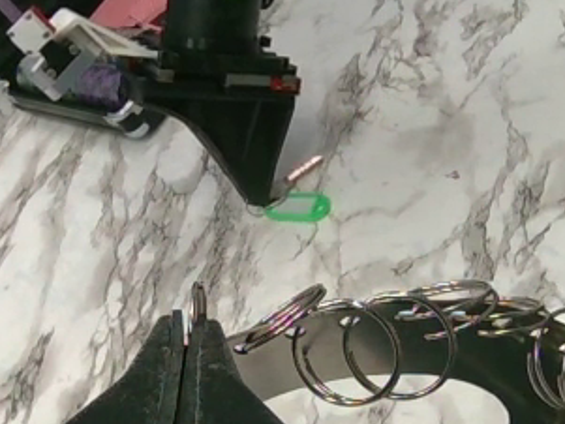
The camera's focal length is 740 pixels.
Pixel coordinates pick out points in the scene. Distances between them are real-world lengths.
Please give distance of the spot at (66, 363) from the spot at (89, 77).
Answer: 258 millimeters
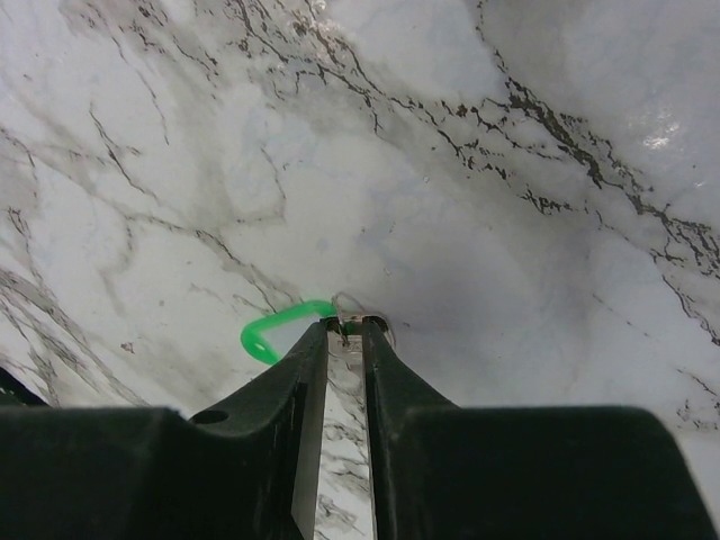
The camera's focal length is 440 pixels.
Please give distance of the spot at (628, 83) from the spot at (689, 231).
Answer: 40 millimeters
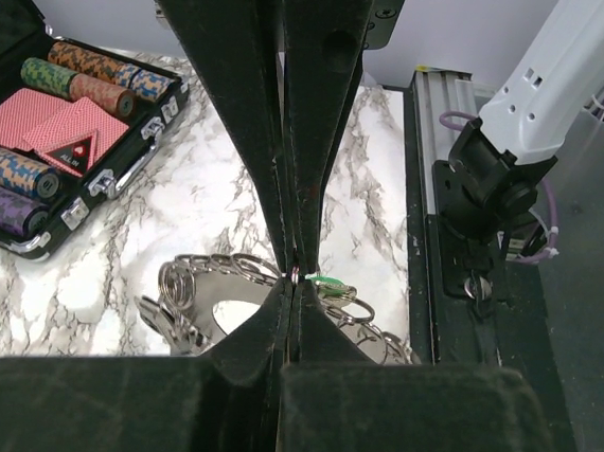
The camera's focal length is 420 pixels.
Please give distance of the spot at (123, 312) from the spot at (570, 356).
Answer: 453 millimeters
